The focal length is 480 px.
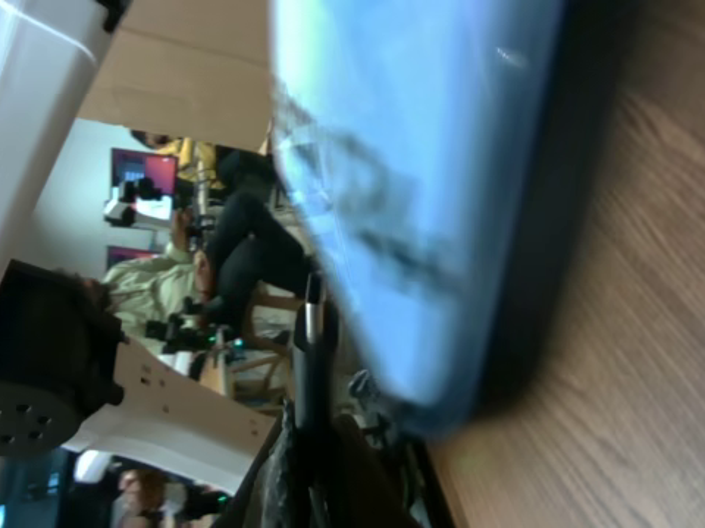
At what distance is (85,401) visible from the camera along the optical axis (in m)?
0.264

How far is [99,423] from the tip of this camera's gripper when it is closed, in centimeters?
25.1

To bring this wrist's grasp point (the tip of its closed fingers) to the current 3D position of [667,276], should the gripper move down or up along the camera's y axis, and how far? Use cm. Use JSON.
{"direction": "up", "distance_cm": 2.7}

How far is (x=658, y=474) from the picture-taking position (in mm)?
285

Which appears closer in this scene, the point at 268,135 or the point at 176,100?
the point at 176,100

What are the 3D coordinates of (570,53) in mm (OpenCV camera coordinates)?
(168, -163, 373)

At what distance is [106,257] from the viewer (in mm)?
3493

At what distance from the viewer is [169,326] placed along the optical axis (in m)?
1.874

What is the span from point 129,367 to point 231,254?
1.839 metres

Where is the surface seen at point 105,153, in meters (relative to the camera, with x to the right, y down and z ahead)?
(-1.720, -0.771, 3.221)

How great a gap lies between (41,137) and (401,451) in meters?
0.438

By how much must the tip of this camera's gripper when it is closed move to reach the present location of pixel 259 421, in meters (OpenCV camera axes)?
(-0.072, 0.095, 0.295)

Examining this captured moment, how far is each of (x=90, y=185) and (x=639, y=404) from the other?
12.053 feet

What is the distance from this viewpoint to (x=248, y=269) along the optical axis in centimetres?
204.9

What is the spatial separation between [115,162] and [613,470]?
134.29 inches

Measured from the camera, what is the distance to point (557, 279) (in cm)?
36.7

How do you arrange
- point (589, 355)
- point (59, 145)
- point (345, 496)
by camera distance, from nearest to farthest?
point (345, 496), point (59, 145), point (589, 355)

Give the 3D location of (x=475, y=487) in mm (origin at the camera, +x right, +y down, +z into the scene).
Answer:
(109, 200, 431)

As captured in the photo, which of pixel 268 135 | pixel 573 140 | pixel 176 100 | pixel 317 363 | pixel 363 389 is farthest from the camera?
pixel 268 135

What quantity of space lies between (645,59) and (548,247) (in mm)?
140

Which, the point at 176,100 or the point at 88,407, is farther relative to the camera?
the point at 176,100

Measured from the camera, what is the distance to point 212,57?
71.7 cm

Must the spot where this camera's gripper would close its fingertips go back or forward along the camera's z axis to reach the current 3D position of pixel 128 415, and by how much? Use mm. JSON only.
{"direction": "forward", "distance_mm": 197}

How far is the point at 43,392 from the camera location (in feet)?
0.795

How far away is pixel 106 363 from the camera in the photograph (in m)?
0.294

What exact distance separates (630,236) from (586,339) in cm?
7.6

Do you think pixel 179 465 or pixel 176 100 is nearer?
pixel 179 465
